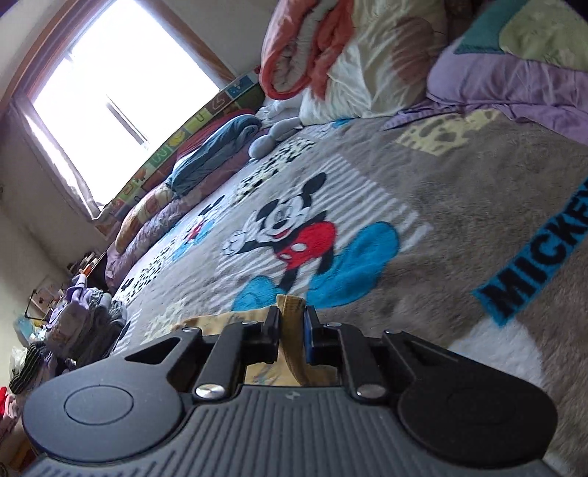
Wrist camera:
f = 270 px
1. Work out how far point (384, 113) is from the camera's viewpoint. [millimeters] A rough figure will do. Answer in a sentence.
Point (384, 113) lies at roughly 480 mm from the camera.
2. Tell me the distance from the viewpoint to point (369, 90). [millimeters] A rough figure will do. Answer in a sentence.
The camera is separated from point (369, 90) by 475 mm.
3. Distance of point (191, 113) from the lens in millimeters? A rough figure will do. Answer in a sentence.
From where the picture was taken, point (191, 113) is about 1636 mm away.
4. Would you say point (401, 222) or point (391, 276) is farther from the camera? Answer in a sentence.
Of the pair point (401, 222) and point (391, 276), the one farther out is point (401, 222).
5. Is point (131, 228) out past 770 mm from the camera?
Yes
